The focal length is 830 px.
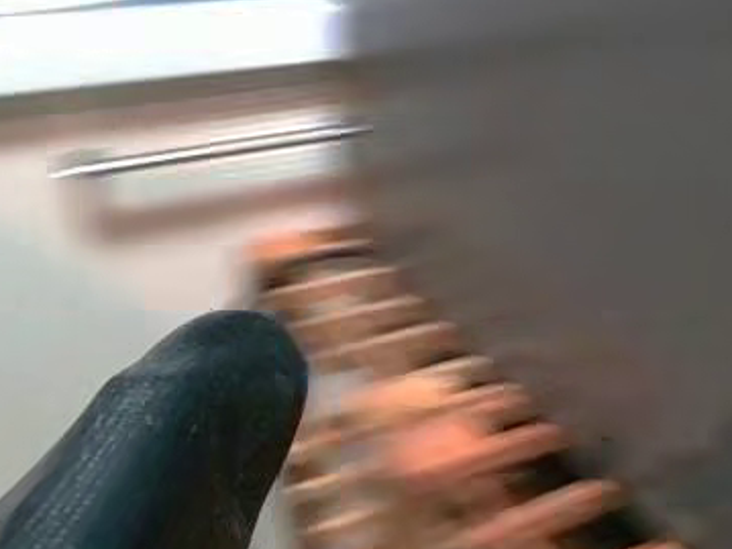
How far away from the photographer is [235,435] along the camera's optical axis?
3.30 inches

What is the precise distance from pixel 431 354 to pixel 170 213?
0.715 ft

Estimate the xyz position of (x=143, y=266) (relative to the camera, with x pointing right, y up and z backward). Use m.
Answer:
(-0.159, 0.006, -0.626)

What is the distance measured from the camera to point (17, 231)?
1.927ft

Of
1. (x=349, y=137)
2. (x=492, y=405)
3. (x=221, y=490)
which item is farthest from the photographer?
(x=349, y=137)

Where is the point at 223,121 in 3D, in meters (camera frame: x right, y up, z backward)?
(-0.099, 0.109, -0.605)

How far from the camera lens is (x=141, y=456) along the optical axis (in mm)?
69

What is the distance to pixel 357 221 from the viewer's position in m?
0.676

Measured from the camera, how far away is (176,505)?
0.231 ft

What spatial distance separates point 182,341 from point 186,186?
0.537m

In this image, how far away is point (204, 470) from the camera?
2.99 inches

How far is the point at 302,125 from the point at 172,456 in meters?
0.571

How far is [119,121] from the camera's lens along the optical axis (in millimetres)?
580

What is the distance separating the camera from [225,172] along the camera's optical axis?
0.616 meters

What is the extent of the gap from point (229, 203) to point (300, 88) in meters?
0.100

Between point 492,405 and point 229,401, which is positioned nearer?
point 229,401

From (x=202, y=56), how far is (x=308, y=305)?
18.9cm

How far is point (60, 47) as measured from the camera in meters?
0.557

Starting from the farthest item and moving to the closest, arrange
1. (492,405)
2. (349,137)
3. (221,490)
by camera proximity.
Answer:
(349,137) → (492,405) → (221,490)

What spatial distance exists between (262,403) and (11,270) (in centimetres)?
55.7

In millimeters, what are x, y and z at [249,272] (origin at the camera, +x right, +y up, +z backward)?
(-88, 1, -656)
